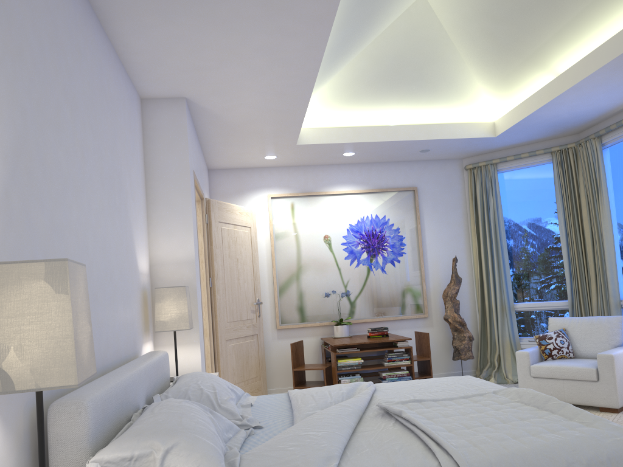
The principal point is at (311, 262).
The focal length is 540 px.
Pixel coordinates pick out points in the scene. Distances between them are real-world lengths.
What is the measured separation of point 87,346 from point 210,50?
7.57 ft

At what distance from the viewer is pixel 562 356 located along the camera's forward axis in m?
4.66

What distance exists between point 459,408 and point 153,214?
240 centimetres

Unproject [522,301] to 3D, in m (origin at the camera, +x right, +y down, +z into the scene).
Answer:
(2.29, 0.43, 5.84)

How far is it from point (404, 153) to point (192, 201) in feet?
9.11

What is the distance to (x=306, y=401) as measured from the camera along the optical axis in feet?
8.47

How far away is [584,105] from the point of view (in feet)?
15.0

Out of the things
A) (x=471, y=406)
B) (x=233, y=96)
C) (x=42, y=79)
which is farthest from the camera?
(x=233, y=96)

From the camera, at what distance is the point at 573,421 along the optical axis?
1973 millimetres

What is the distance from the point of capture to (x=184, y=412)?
1771 mm

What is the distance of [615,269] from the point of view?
5.02 metres

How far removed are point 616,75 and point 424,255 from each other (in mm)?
2653

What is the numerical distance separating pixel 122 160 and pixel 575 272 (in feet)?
14.7

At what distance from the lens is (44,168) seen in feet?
5.87

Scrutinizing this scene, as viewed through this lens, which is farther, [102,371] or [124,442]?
[102,371]

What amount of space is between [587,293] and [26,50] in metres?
5.29

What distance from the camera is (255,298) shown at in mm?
5540

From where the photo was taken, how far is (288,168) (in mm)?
5931

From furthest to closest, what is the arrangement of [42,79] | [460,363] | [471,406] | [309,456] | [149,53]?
[460,363] → [149,53] → [471,406] → [42,79] → [309,456]

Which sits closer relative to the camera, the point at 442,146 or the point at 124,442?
the point at 124,442

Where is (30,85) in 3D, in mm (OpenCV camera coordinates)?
(-897, -566, 1721)

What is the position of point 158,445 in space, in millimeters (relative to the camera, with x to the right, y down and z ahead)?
(-440, 526, 1549)
